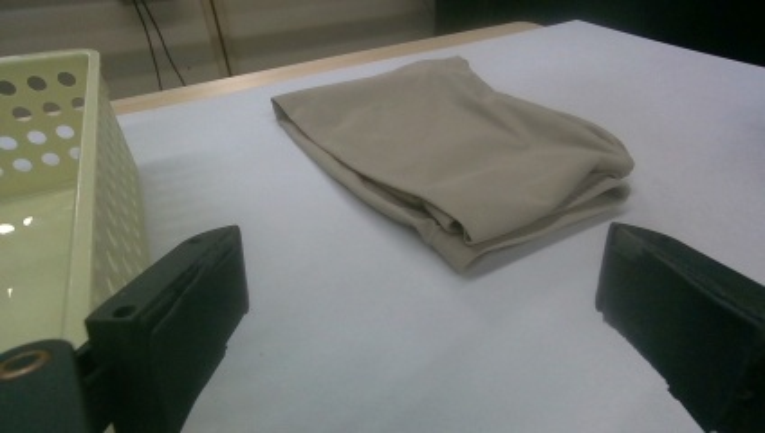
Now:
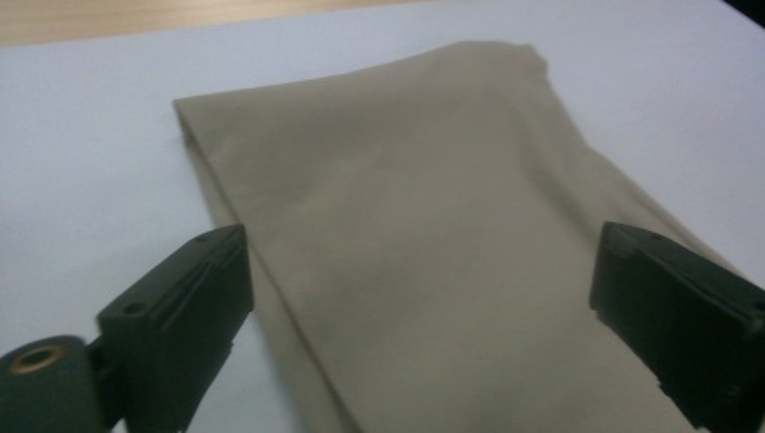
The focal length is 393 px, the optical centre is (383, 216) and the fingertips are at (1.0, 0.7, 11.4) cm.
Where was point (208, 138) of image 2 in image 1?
[290, 109]
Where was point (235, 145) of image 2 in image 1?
[303, 110]
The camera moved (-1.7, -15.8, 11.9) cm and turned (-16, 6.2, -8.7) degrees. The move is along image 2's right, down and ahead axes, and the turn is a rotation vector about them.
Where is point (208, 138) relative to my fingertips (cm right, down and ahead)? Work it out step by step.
Match in image 1: (290, 109)
Lens distortion: small
Corrected for the turn = (290, 109) rotated by (16, -6.2, 8.7) degrees = (257, -48)
Shift in y = -48 - 138 = -186 px
Pixels from centre = -48 - 216 = -264 px
Depth = (focal length · move down - pixels from centre · move ahead) / shift = (393 · (-15.8) - (-264) · 11.9) / (-186) = (-6209.4 - (-3141.6)) / (-186) = -3067.8 / (-186) = 16.5 cm
Right of the camera = (x - centre x) · depth / focal length = (208 - 383) · 16.5 / 393 = -7.3 cm
Down from the camera = (y - centre y) · depth / focal length = (138 - 216) · 16.5 / 393 = -3.3 cm
From the fingertips = (right, down, depth) - fingertips = (-7.3, -3.3, 16.5) - (1.0, 0.7, 11.4) = (-8.3, -4.0, 5.1) cm
Between the fingers? no
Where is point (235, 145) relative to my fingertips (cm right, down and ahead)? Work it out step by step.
Match in image 1: (303, 110)
Lens distortion: small
Corrected for the turn = (303, 110) rotated by (16, -6.2, 8.7) degrees = (273, -43)
Shift in y = -43 - 145 = -188 px
Pixels from centre = -43 - 216 = -259 px
Depth = (focal length · move down - pixels from centre · move ahead) / shift = (393 · (-15.8) - (-259) · 11.9) / (-188) = (-6209.4 - (-3082.1)) / (-188) = -3127.3 / (-188) = 16.6 cm
Right of the camera = (x - centre x) · depth / focal length = (235 - 383) · 16.6 / 393 = -6.3 cm
Down from the camera = (y - centre y) · depth / focal length = (145 - 216) · 16.6 / 393 = -3.0 cm
From the fingertips = (right, down, depth) - fingertips = (-6.3, -3.0, 16.6) - (1.0, 0.7, 11.4) = (-7.3, -3.7, 5.2) cm
Between the fingers? no
